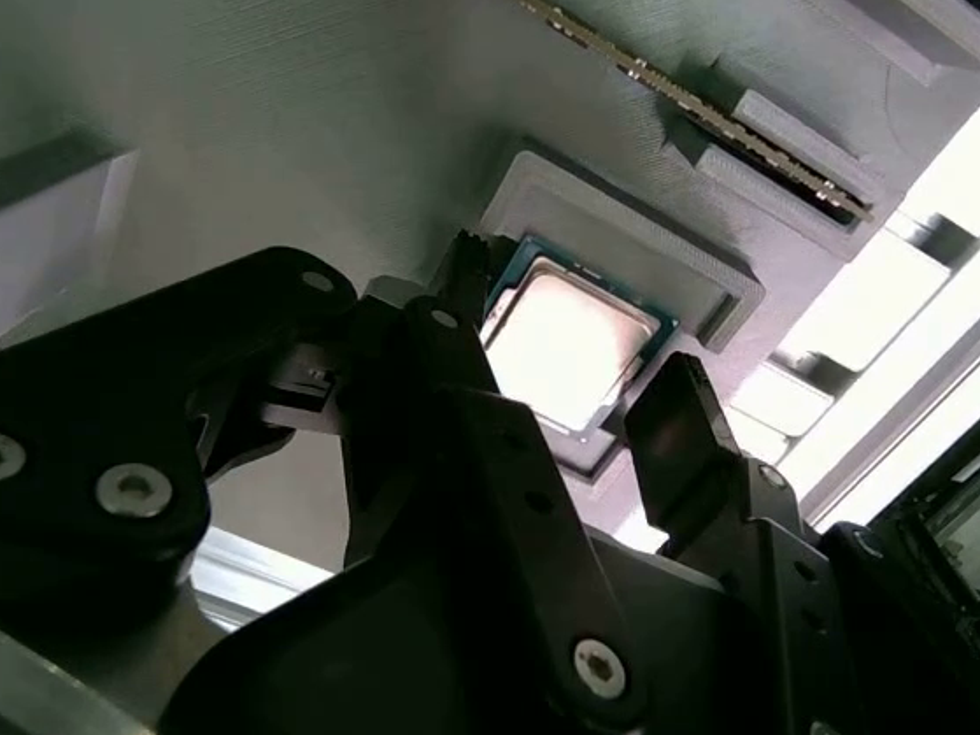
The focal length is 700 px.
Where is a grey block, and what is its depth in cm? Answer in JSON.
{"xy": [693, 281], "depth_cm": 14.0}
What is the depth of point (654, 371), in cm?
15.5
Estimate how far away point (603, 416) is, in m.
0.16
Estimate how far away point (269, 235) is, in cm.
14.9
